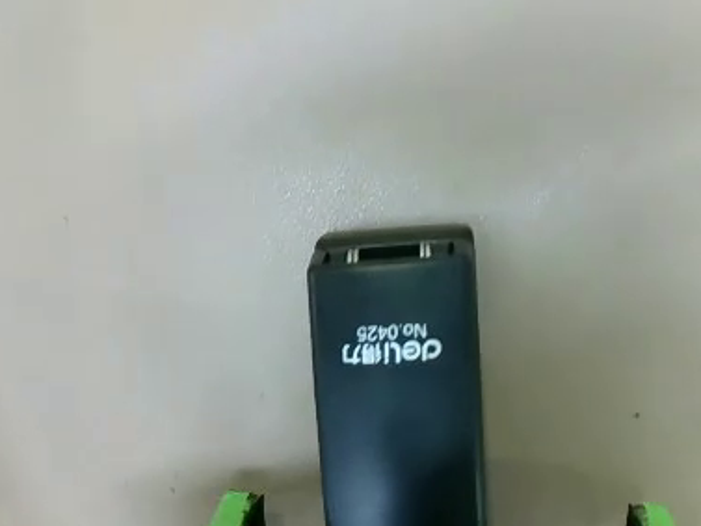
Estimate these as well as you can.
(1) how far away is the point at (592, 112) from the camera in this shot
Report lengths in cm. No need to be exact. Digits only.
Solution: 13
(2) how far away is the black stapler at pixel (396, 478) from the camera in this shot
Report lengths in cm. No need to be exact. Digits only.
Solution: 12
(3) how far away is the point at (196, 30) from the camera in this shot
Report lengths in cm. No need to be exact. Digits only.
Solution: 14
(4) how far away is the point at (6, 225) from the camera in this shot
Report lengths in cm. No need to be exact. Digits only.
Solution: 16
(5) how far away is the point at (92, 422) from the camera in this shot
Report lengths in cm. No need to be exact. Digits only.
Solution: 16
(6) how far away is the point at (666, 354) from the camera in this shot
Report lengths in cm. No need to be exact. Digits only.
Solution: 13
